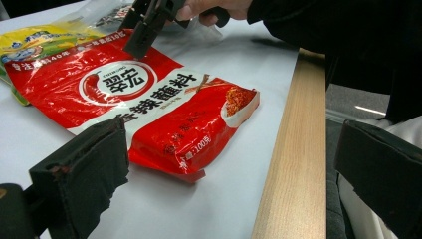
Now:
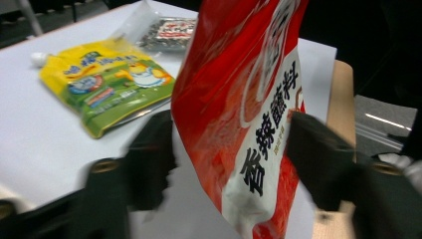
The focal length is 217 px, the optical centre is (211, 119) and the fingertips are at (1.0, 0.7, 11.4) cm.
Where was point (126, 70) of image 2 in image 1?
[73, 42]
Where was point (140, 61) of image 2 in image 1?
[91, 36]
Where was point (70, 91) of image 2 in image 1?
[2, 61]
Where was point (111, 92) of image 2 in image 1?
[46, 56]
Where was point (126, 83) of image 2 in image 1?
[66, 50]
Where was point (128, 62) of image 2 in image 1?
[78, 36]
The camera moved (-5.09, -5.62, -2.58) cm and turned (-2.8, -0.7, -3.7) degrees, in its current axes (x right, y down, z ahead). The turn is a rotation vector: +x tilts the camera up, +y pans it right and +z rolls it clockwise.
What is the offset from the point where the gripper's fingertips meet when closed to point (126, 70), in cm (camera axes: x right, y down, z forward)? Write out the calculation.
Match in image 1: (73, 42)
Lens distortion: small
With the camera's turn undone = (73, 42) rotated by (2.8, 0.7, 3.7) degrees = (80, 22)
Parallax in y = 22 - 70 = -48 px
Pixels from centre = 22 - 119 = -97 px
Depth = (focal length * move down - pixels from centre * move ahead) / parallax = (217 * (-5.62) - (-97) * (-2.58)) / (-48) = (-1219.54 - 250.26) / (-48) = -1469.8 / (-48) = 30.6 cm
Right of the camera = (x - centre x) * depth / focal length = (126 - 211) * 30.6 / 217 = -12.0 cm
Down from the camera = (y - centre y) * depth / focal length = (70 - 119) * 30.6 / 217 = -6.9 cm
From the fingertips = (right, down, depth) - fingertips = (-12.0, -6.9, 30.6) - (1.0, 0.7, 11.4) = (-13.0, -7.6, 19.2) cm
Between the fingers? no
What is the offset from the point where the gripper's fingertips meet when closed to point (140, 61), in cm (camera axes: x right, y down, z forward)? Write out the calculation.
Match in image 1: (91, 36)
Lens distortion: small
With the camera's turn undone = (91, 36) rotated by (2.8, 0.7, 3.7) degrees = (98, 17)
Parallax in y = 17 - 61 = -44 px
Pixels from centre = 17 - 119 = -102 px
Depth = (focal length * move down - pixels from centre * move ahead) / parallax = (217 * (-5.62) - (-102) * (-2.58)) / (-44) = (-1219.54 - 263.16) / (-44) = -1482.7 / (-44) = 33.7 cm
Right of the camera = (x - centre x) * depth / focal length = (140 - 211) * 33.7 / 217 = -11.0 cm
Down from the camera = (y - centre y) * depth / focal length = (61 - 119) * 33.7 / 217 = -9.0 cm
From the fingertips = (right, down, depth) - fingertips = (-11.0, -9.0, 33.7) - (1.0, 0.7, 11.4) = (-12.0, -9.7, 22.3) cm
Between the fingers? no
